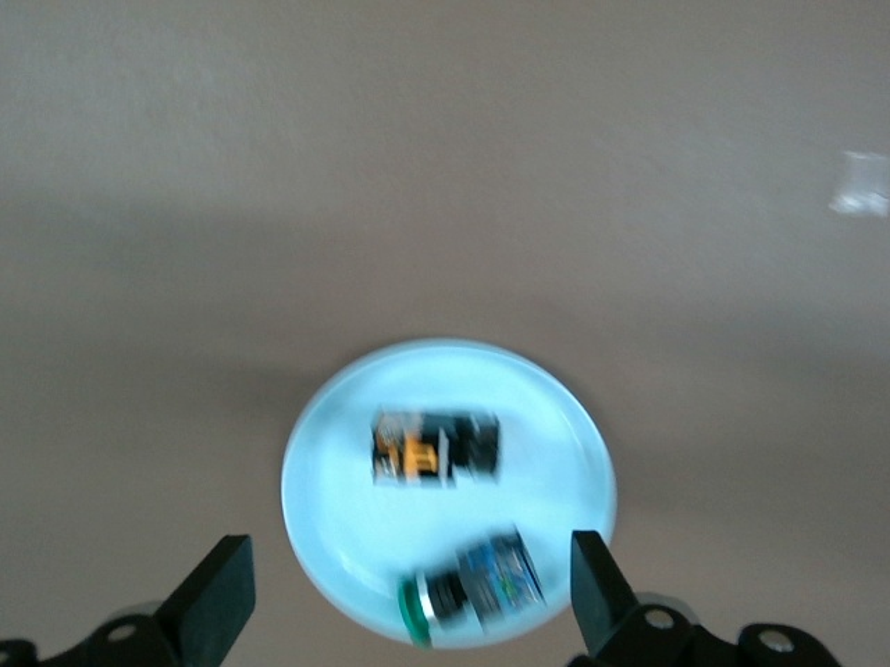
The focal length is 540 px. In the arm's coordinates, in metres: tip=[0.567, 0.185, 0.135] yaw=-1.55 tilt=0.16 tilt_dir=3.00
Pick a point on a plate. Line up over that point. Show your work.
Plate: pixel (363, 535)
Spot straight below the gripper: (437, 390)
Error right in the picture ≈ -0.046 m
Error up in the picture ≈ -0.090 m
Picture right, in the arm's axes = (cos(yaw), sin(yaw)) = (cos(-1.55), sin(-1.55)) = (0.021, -1.000)
Picture up, in the arm's axes = (-sin(yaw), cos(yaw)) = (1.000, 0.021)
Move = error right × picture right + error up × picture up = -0.046 × (0.021, -1.000) + (-0.090) × (1.000, 0.021) = (-0.091, 0.044) m
New position = tip + move = (0.567, 0.185) + (-0.091, 0.044) = (0.476, 0.229) m
Length of the move = √((-0.091)² + 0.044²) = 0.101 m
Lined up before moving (within 0.02 m)? 0.101 ≥ 0.02, so no
